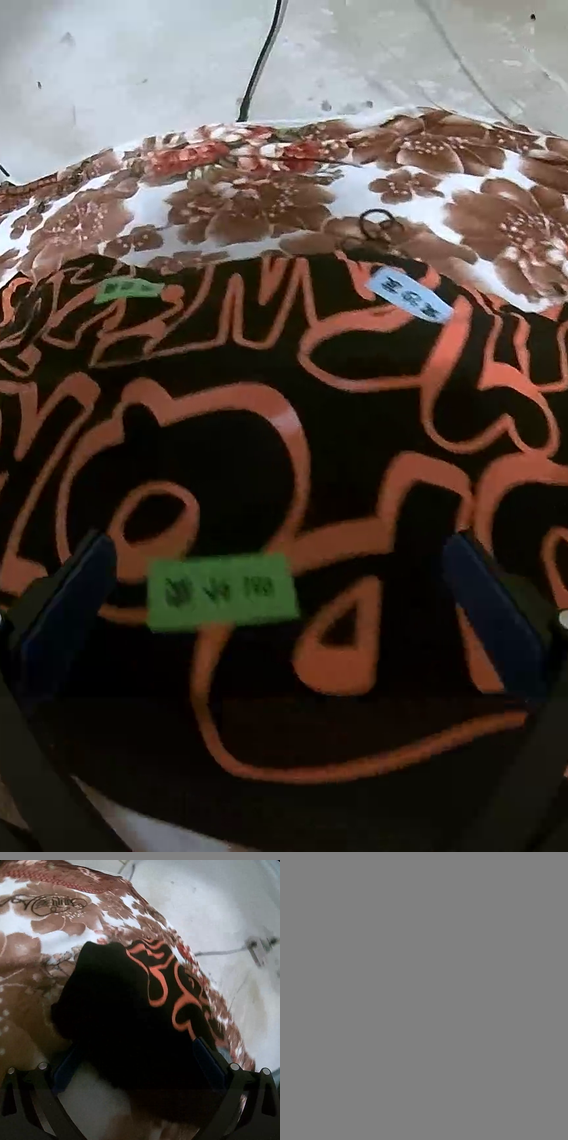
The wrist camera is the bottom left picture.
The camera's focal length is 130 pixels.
(1) Could you check if the spot at column 158, row 936 is closer to the camera than 300 millimeters?
a) Yes
b) No
Solution: b) No
(2) What distance is the spot at column 110, row 925 from the camera at?
a) 361 millimeters
b) 554 millimeters
c) 235 millimeters
d) 852 millimeters
Solution: c) 235 millimeters
(3) Need depth of the spot at column 228, row 949 from the camera.
a) 590 millimeters
b) 2175 millimeters
c) 1133 millimeters
d) 308 millimeters
Solution: a) 590 millimeters
(4) Between the spot at column 153, row 909 and the spot at column 58, row 992, which is at greater depth?
a) the spot at column 153, row 909
b) the spot at column 58, row 992
Solution: a) the spot at column 153, row 909
(5) hey which is further back, the spot at column 35, row 1014 or the spot at column 152, row 911
a) the spot at column 152, row 911
b) the spot at column 35, row 1014
Solution: a) the spot at column 152, row 911
